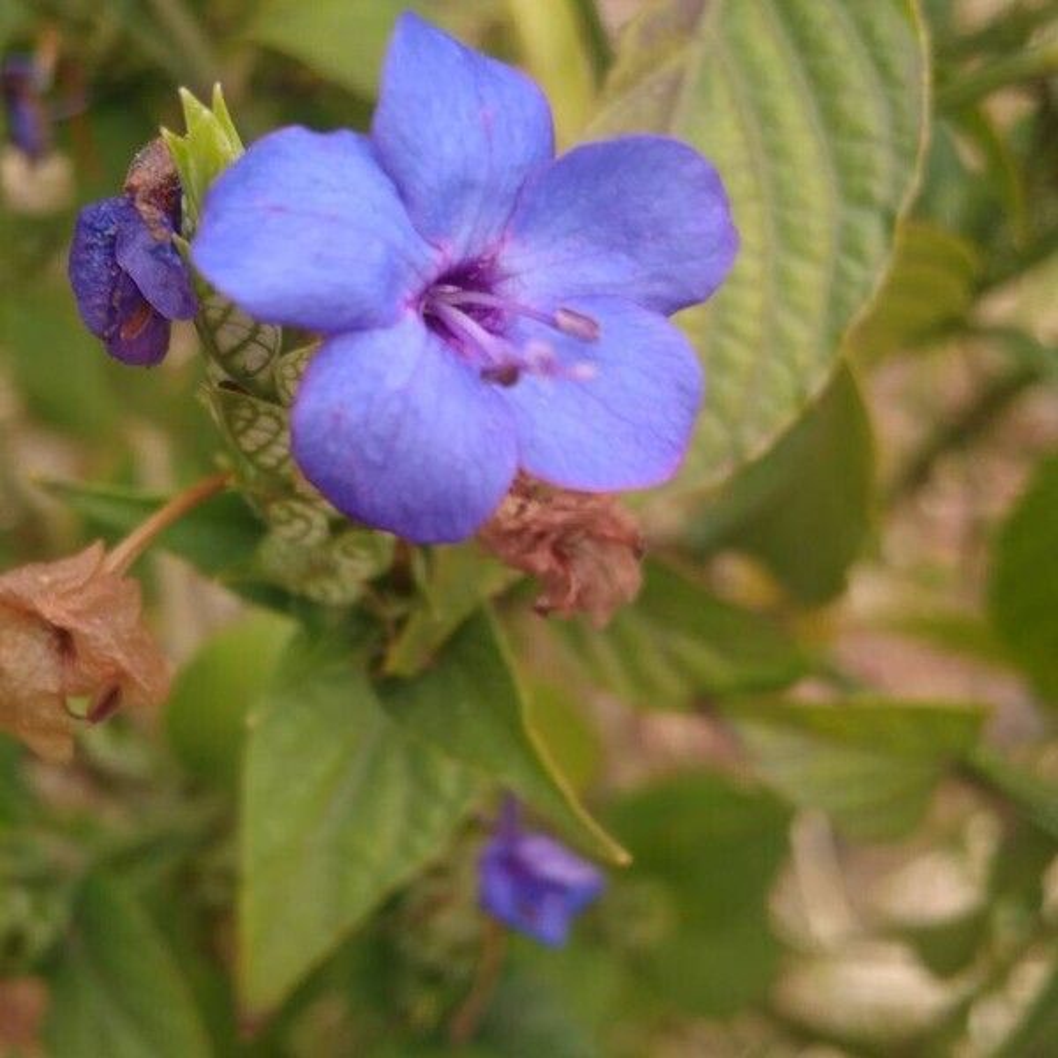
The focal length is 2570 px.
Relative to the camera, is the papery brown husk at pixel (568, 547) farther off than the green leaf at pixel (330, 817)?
no
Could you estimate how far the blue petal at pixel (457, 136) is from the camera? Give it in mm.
141mm
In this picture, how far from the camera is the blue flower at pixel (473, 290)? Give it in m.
0.147m
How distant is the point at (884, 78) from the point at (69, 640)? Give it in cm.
6.9cm
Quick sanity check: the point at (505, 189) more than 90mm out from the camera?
yes
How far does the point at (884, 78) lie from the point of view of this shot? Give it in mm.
175mm
